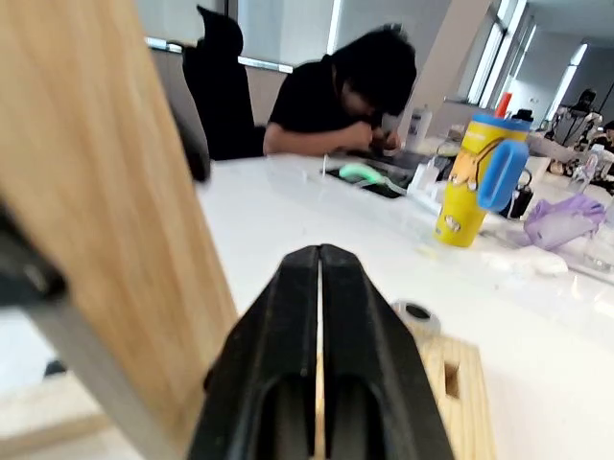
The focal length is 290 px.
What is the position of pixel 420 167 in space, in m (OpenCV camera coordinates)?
(0.249, -0.175, 0.659)

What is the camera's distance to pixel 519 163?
0.376m

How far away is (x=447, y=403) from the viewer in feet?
0.593

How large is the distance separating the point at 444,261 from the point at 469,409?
0.279 metres

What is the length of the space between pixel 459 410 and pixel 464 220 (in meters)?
0.334

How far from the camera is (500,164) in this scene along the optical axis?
0.385m

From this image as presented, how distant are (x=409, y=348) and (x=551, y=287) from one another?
45.3 centimetres

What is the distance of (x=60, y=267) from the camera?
6.5 cm

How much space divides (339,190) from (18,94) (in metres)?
0.615

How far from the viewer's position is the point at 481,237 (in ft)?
1.683

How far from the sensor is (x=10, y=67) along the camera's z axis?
0.178ft

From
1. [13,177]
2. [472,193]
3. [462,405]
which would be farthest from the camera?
[472,193]

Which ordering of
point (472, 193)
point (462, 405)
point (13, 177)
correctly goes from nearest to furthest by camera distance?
point (13, 177), point (462, 405), point (472, 193)

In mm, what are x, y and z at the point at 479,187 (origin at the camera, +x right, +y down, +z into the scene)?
(238, -81, 411)

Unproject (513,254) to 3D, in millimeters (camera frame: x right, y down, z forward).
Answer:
(324, 16, 465)

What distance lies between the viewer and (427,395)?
56 millimetres

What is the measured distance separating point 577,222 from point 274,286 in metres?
0.595

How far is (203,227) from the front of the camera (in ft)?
0.331

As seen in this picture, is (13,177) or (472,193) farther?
(472,193)

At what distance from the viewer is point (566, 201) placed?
485 millimetres

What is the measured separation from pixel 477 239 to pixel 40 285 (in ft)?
1.842

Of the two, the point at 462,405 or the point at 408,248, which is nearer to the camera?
the point at 462,405

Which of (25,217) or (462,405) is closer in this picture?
(25,217)
